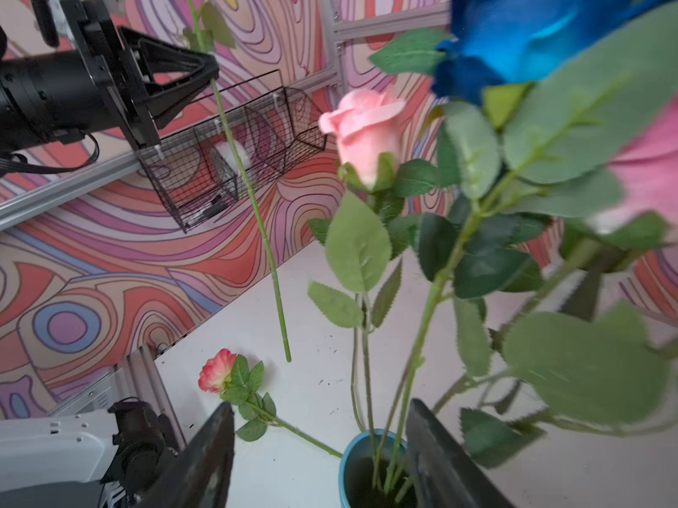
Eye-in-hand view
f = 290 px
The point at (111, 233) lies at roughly 0.528 m from the camera.
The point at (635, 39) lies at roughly 0.087 m from the camera.
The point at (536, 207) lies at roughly 0.129 m from the camera.
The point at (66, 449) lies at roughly 0.301 m from the camera.
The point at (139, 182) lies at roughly 0.531 m from the camera.
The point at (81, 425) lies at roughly 0.325 m from the camera.
